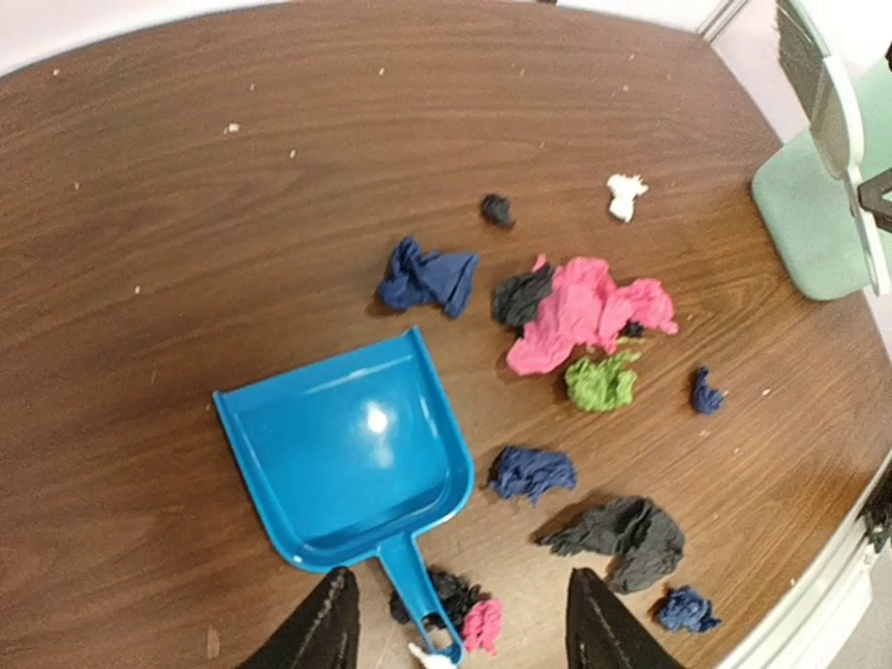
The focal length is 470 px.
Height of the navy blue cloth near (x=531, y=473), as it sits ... 0.023 m.
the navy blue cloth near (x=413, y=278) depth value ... 0.287 m.
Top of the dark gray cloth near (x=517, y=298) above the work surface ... 0.028 m.
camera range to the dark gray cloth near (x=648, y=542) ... 0.275 m.
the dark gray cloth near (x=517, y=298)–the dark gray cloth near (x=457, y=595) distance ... 0.187 m.
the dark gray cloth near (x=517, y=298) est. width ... 0.027 m.
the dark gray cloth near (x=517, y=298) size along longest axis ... 0.041 m.
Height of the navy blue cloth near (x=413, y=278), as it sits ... 0.029 m.
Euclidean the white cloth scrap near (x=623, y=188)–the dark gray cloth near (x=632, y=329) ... 0.142 m.
